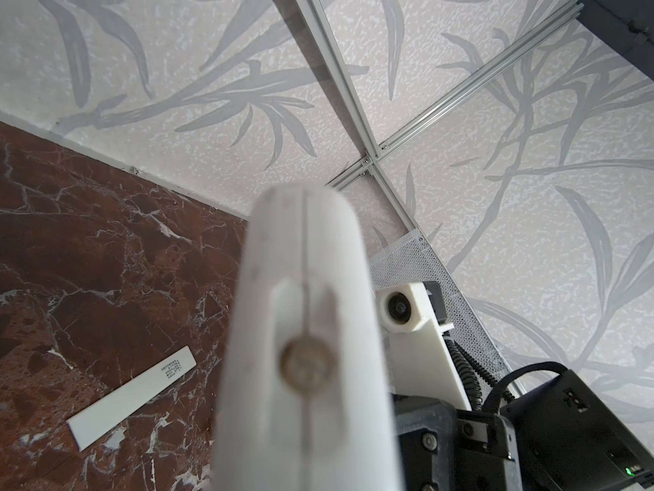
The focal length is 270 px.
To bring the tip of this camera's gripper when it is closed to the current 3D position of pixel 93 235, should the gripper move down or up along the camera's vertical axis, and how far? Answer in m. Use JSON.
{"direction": "up", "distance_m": 0.063}

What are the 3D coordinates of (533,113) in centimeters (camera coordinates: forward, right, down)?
(73.4, 51.7, -31.2)

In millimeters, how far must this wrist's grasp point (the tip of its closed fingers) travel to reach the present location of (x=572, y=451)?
193

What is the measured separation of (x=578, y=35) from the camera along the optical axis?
72.4 centimetres

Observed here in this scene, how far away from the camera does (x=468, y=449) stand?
0.241 ft

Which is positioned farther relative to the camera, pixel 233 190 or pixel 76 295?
pixel 233 190

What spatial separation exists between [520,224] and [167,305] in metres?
0.782

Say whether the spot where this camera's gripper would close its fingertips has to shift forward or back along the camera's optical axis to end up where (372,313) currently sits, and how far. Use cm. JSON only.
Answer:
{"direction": "back", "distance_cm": 4.4}

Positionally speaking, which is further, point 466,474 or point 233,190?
point 233,190

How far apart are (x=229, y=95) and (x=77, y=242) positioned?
0.326 metres

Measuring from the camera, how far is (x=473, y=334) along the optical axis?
2.196ft

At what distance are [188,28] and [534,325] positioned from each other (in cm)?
86.1

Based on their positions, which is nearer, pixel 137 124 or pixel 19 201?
pixel 19 201

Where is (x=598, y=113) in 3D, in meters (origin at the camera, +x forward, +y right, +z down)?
(0.686, 0.625, -0.285)

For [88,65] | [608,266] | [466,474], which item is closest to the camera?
[466,474]

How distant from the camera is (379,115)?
0.729 m

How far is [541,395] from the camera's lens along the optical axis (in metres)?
0.206

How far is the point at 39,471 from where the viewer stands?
204mm

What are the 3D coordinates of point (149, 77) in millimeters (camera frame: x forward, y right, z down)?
(394, -268, -236)

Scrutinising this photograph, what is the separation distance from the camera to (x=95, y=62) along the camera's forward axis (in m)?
0.346

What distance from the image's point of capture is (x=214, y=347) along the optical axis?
42.5 cm

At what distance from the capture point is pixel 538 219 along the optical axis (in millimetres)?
696

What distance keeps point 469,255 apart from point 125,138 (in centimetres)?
78.7

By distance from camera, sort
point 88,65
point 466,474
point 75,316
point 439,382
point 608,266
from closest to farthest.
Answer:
point 466,474 → point 439,382 → point 75,316 → point 88,65 → point 608,266

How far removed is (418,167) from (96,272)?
775 millimetres

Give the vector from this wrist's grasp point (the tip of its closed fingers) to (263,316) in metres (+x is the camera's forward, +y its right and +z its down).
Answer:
(-0.049, -0.003, -0.040)

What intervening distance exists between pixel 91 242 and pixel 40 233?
5.1 cm
